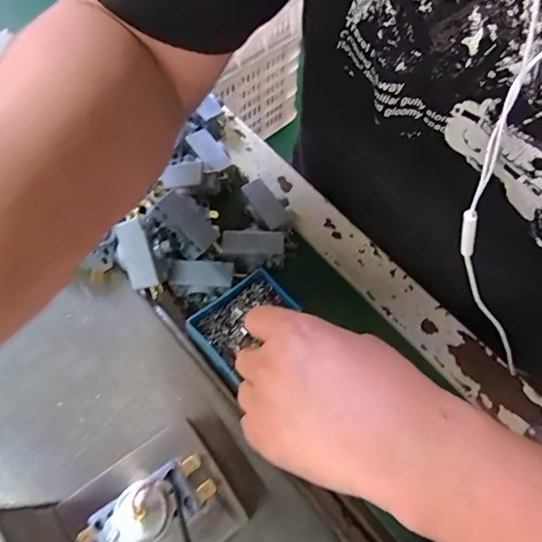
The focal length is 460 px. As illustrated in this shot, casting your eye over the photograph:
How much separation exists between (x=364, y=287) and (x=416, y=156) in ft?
0.355

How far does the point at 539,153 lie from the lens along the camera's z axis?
217 mm

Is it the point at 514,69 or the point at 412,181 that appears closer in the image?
the point at 514,69

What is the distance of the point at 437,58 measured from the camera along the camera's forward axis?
0.227 metres

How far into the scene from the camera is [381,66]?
0.243m

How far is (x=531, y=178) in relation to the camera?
0.756ft

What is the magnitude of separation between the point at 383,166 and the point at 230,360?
7.55 inches

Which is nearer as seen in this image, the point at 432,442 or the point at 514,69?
the point at 432,442

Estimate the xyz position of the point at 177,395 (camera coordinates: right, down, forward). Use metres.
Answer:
(-0.060, 0.080, 0.294)

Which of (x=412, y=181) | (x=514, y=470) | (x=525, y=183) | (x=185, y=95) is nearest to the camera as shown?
(x=514, y=470)

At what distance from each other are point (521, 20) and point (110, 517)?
292 millimetres

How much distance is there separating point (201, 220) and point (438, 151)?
184 mm

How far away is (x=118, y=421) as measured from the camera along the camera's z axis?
279 millimetres

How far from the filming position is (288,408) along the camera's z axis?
221 millimetres

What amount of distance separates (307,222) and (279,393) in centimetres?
17.9

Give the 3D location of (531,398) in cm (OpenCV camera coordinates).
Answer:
(18.2, 8.9, 31.9)

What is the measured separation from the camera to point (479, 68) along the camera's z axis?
0.727 feet

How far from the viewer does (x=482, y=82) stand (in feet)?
0.741

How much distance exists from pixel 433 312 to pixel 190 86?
0.232m

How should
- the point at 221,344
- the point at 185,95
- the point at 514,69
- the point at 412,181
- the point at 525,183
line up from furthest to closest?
1. the point at 412,181
2. the point at 221,344
3. the point at 185,95
4. the point at 525,183
5. the point at 514,69

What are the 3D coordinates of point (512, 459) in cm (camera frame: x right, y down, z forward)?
(9.2, 7.2, 17.5)

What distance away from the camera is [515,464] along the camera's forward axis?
174mm

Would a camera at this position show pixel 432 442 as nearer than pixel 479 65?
Yes
